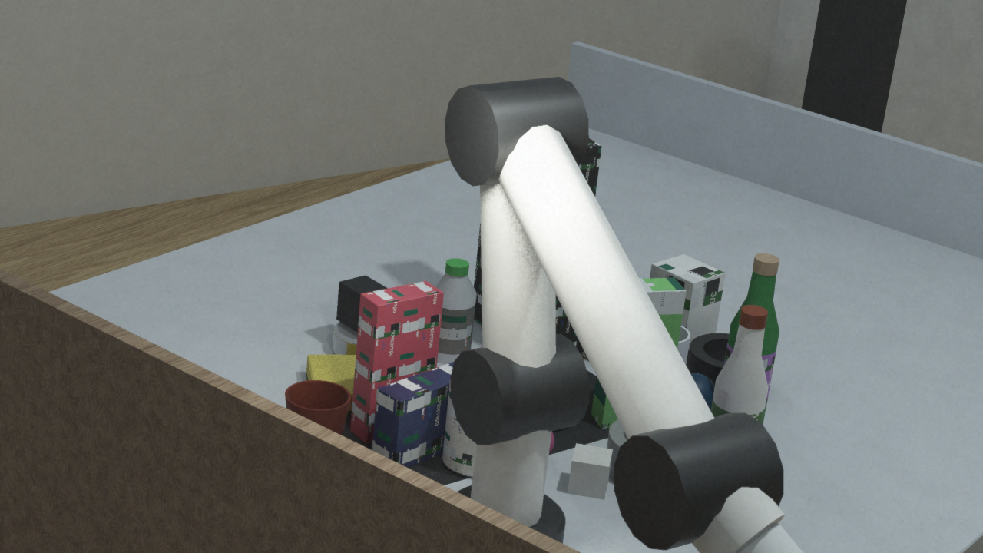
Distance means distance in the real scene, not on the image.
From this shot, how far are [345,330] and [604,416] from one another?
14.23 inches

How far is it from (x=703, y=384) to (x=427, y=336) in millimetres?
367

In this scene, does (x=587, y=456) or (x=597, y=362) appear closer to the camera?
(x=597, y=362)

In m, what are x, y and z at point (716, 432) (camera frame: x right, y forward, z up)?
(0.193, 1.541, -0.134)

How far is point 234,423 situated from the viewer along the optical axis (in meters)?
1.748

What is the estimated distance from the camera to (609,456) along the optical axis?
6.754 ft

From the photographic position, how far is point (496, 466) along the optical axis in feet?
6.165

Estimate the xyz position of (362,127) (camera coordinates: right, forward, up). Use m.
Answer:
(-0.376, 5.211, 0.431)

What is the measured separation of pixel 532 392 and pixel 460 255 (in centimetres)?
86.4

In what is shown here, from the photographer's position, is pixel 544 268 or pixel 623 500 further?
pixel 544 268

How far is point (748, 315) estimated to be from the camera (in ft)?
6.563

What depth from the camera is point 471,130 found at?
178.7 centimetres

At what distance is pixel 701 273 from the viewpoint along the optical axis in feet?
7.768

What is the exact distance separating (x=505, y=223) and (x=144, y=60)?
3.081 m

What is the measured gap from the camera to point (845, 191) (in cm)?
299.6

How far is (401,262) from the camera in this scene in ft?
8.629

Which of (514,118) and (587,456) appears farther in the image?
(587,456)
